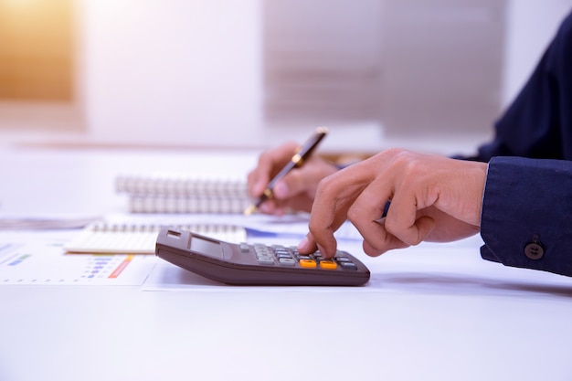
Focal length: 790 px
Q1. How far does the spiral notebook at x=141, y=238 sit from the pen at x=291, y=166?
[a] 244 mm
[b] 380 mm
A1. a

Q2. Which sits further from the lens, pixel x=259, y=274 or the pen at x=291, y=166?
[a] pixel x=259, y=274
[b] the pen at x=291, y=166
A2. b

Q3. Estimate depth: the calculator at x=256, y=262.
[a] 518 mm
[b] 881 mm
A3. a

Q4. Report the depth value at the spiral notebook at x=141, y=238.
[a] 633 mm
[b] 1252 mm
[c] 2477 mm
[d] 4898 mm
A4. a

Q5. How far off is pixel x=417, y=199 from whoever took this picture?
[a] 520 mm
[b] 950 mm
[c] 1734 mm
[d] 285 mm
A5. a

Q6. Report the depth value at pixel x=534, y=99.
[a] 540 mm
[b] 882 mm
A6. b

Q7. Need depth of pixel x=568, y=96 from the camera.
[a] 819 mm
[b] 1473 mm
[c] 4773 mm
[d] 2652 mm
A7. a

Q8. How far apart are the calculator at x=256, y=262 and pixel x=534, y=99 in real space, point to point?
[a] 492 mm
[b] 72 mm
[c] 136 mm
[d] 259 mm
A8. a

